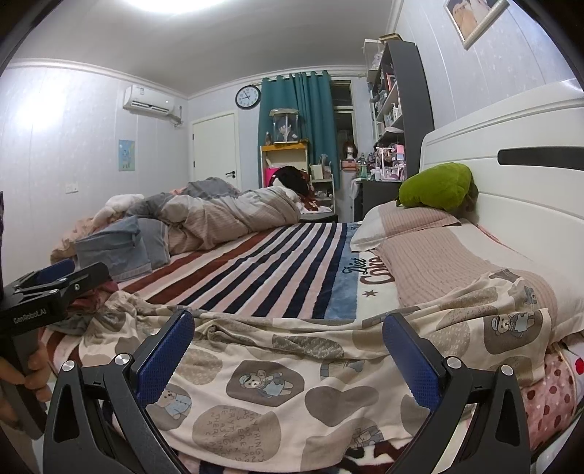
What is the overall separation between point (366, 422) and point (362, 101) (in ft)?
11.168

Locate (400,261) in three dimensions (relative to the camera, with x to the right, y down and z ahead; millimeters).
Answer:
(310, 40, 569)

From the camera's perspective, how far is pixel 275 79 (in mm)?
2645

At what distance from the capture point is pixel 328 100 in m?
2.579

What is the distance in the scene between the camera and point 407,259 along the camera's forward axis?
0.552 metres

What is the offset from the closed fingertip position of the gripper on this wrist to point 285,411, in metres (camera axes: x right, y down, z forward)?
(-0.005, 0.158, 0.085)

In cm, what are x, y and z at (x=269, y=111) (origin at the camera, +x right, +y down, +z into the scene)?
(-27.1, -194.5, 279.5)

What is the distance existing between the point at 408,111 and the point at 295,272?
55.93 inches

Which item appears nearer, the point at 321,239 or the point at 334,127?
the point at 321,239

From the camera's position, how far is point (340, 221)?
10.171ft

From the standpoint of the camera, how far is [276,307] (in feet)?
1.645

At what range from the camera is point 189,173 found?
11.408ft

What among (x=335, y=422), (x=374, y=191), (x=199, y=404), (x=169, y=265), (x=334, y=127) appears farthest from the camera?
(x=334, y=127)

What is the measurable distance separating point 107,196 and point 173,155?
1.432 metres

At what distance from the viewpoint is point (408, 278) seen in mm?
476

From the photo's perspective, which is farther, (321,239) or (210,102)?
(210,102)

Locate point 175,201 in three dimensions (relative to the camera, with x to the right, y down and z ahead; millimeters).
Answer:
(-495, -201, 888)

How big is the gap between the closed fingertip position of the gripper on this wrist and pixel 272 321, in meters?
0.274

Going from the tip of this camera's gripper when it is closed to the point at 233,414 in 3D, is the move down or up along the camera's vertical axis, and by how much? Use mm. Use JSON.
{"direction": "down", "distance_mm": 170}

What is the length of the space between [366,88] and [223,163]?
2.468 metres

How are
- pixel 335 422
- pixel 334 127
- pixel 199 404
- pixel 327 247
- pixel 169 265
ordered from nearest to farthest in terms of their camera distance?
pixel 335 422 → pixel 199 404 → pixel 169 265 → pixel 327 247 → pixel 334 127

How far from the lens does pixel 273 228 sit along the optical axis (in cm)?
134.8

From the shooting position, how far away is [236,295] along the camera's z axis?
1.865 ft

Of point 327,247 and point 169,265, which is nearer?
point 169,265

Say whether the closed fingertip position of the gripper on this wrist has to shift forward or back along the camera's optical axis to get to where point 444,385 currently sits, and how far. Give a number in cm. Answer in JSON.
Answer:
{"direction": "back", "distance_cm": 7.3}

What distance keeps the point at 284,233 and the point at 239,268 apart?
0.491 m

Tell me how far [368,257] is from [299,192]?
1.538 m
